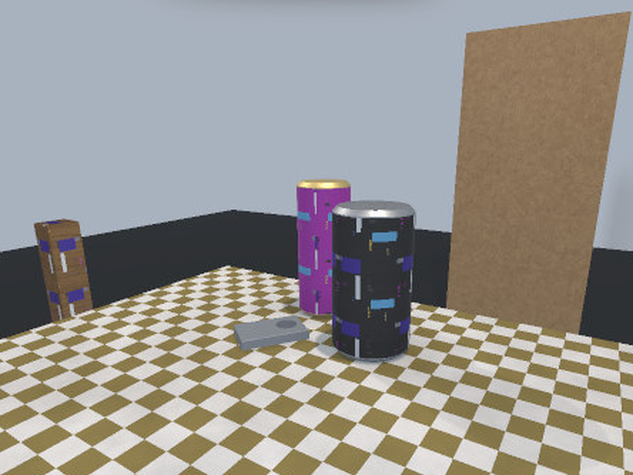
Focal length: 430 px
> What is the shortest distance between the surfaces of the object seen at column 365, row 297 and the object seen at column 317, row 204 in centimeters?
3.4
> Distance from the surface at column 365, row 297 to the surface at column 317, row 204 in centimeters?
11.5
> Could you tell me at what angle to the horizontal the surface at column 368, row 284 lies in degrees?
90
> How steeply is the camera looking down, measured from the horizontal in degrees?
12
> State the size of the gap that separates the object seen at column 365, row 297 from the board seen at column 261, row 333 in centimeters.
2.2
